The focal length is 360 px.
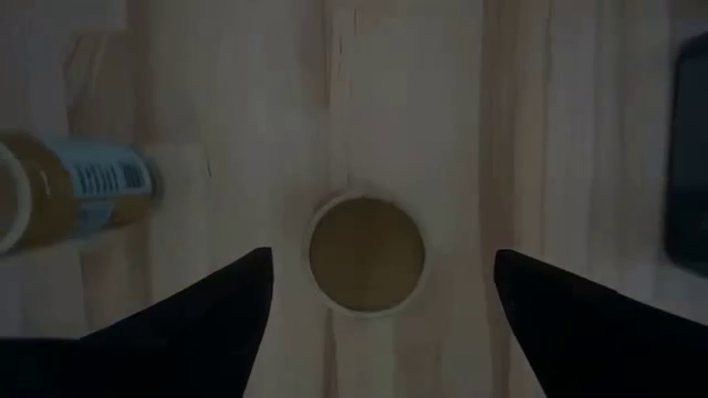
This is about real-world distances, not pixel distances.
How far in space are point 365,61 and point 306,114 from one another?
0.057m

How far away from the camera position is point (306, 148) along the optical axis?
26.2 centimetres

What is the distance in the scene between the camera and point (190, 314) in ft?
0.216

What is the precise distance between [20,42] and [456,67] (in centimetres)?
30.6

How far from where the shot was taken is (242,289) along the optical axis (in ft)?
0.271

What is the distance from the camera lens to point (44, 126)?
0.251 m

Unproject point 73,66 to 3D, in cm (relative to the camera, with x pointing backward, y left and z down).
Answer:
(-24.9, 19.9, -9.4)

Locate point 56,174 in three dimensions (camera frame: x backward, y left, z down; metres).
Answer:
(-0.163, 0.138, -0.012)

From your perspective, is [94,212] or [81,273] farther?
[81,273]

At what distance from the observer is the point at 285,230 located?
266 mm

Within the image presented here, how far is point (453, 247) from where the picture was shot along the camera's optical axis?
0.273 metres

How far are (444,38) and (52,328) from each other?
36.0 centimetres

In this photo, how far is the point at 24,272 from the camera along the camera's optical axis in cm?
25.9

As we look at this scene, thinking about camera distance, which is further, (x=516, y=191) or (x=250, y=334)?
(x=516, y=191)

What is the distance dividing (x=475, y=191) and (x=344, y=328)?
144mm

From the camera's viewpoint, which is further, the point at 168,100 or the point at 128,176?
the point at 168,100

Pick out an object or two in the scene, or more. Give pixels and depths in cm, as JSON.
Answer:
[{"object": "tan-lidded jar", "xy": [367, 253], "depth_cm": 15.9}, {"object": "table", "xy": [444, 111], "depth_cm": 26.4}]

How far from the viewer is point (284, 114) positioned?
259mm
